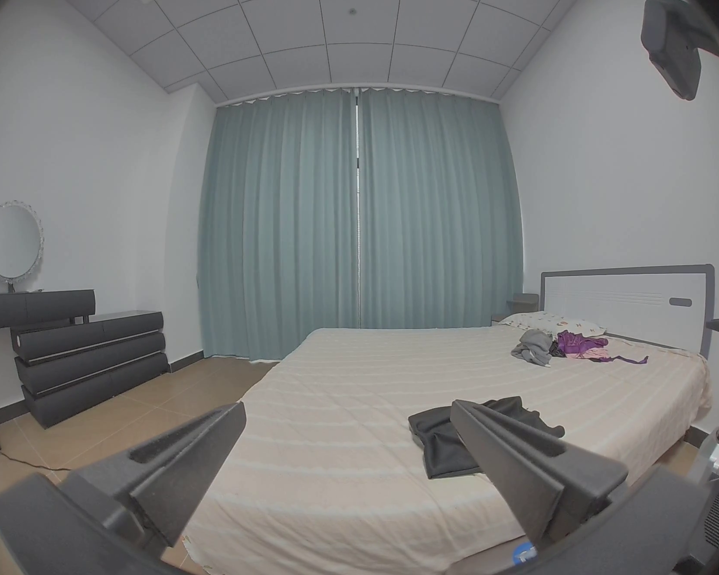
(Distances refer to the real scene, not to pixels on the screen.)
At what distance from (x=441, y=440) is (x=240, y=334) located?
2.060 metres

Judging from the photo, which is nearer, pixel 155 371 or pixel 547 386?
pixel 547 386

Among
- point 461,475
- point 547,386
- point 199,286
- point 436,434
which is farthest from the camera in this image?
point 199,286

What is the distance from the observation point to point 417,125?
1980 millimetres

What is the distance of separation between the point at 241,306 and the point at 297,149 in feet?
5.322

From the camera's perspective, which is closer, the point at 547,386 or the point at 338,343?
the point at 547,386

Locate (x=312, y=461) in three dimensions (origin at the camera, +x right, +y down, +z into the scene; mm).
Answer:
(-83, 317, 336)

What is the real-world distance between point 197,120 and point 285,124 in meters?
0.958

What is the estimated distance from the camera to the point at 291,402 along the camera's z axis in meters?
0.547

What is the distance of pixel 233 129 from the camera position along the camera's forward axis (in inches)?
77.25

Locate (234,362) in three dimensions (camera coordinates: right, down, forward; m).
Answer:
(-1.165, 0.701, 1.856)

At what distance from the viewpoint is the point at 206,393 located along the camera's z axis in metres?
1.218

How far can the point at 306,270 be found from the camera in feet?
6.399

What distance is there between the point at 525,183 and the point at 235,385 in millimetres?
3144

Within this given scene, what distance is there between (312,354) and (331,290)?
3.197 ft

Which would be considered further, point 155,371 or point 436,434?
point 155,371

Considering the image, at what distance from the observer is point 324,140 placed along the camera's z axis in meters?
1.964

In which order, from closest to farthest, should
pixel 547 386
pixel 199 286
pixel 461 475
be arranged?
pixel 461 475, pixel 547 386, pixel 199 286

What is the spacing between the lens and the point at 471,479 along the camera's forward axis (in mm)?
278

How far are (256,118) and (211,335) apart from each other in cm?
234.7

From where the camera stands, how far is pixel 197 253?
6.386 ft

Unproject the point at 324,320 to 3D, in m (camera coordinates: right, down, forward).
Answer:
(-0.308, 0.290, 1.956)

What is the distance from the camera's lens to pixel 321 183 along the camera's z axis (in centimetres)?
196.1
